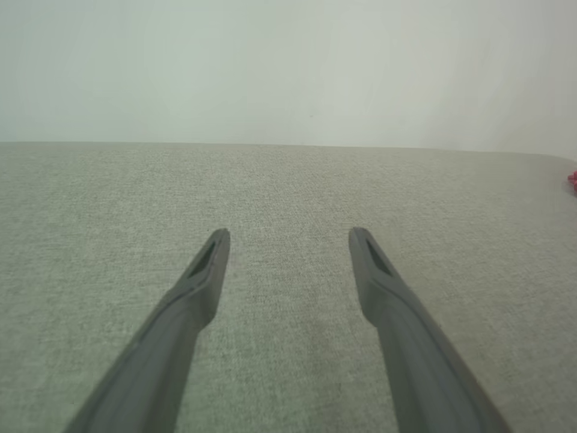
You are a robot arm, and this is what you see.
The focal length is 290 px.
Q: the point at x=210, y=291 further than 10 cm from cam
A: No
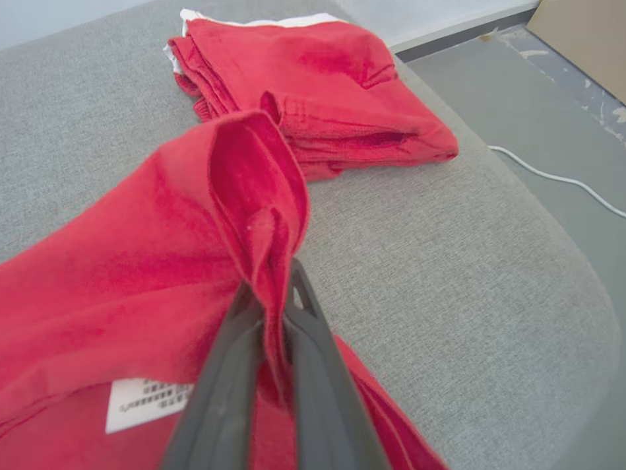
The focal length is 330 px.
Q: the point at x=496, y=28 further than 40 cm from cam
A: Yes
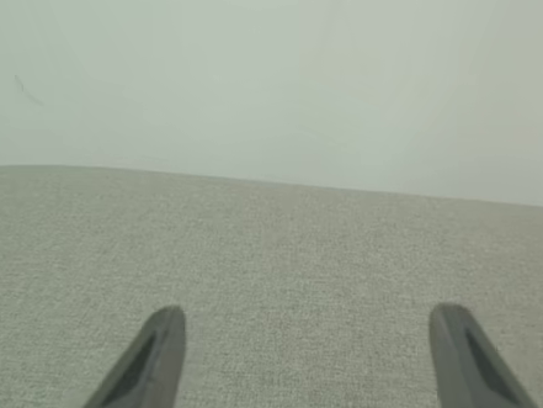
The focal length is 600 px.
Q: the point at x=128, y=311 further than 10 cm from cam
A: Yes
